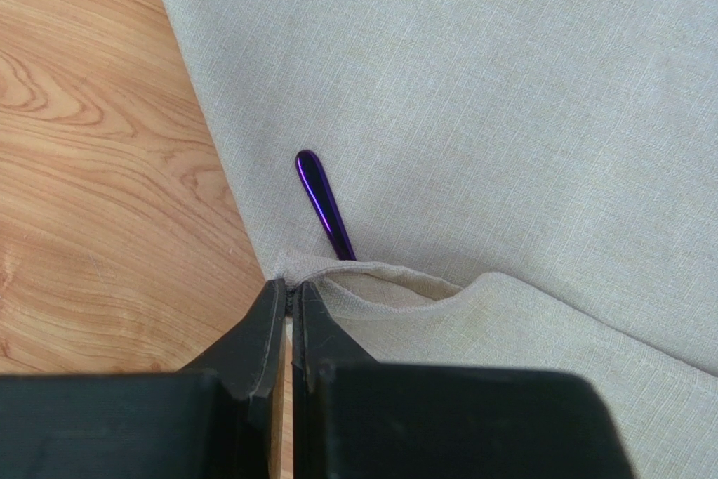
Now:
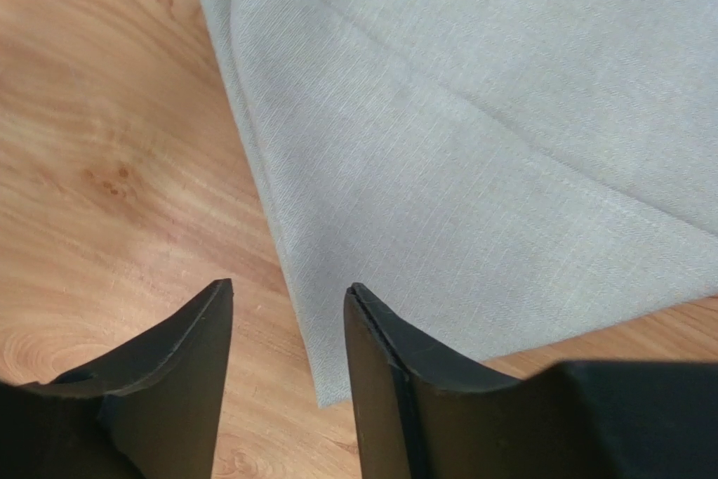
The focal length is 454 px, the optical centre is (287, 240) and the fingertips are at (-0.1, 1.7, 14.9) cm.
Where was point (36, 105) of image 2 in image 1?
[56, 299]
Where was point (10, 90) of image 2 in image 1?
[27, 284]
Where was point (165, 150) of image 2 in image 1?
[200, 342]
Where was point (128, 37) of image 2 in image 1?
[152, 223]
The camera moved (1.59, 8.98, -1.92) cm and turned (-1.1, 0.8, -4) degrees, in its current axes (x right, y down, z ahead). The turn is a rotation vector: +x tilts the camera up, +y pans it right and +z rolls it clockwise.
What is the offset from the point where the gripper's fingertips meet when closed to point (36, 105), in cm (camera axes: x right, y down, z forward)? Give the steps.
In image 1: (56, 299)
Lens distortion: small
Corrected for the turn = (56, 299) rotated by (1.1, -0.8, 4) degrees = (45, 274)
Shift in y = 274 - 105 = 169 px
Pixels from centre = 274 - 240 = 34 px
Depth = (focal length * move down - pixels from centre * move ahead) / shift = (454 * 8.98 - 34 * (-1.92)) / 169 = (4076.92 - (-65.28)) / 169 = 4142.2 / 169 = 24.5 cm
Right of the camera ≈ -13.7 cm
Down from the camera ≈ -7.4 cm
Offset = (right, down, depth) - fingertips = (-13.7, -7.4, 24.5) - (-0.1, 1.7, 14.9) = (-13.6, -9.1, 9.6) cm
Between the fingers? no
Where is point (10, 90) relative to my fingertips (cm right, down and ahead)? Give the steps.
In image 1: (27, 284)
Lens distortion: small
Corrected for the turn = (27, 284) rotated by (1.1, -0.8, 4) degrees = (17, 257)
Shift in y = 257 - 90 = 167 px
Pixels from centre = 257 - 240 = 17 px
Depth = (focal length * move down - pixels from centre * move ahead) / shift = (454 * 8.98 - 17 * (-1.92)) / 167 = (4076.92 - (-32.64)) / 167 = 4109.56 / 167 = 24.6 cm
Right of the camera ≈ -15.2 cm
Down from the camera ≈ -8.3 cm
Offset = (right, down, depth) - fingertips = (-15.2, -8.3, 24.6) - (-0.1, 1.7, 14.9) = (-15.1, -10.0, 9.7) cm
Between the fingers? no
